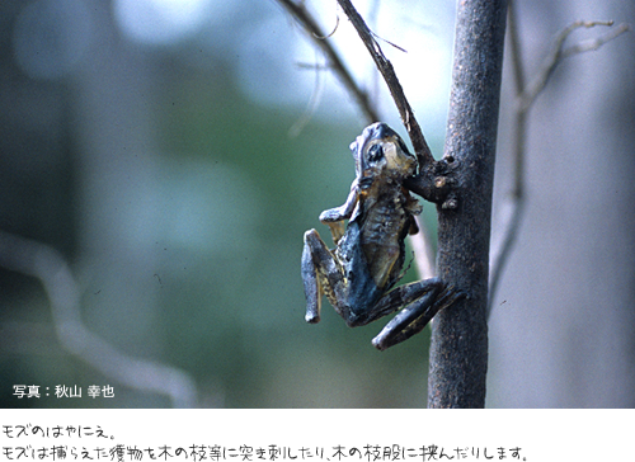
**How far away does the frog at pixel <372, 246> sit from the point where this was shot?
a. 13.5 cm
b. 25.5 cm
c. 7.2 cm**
a

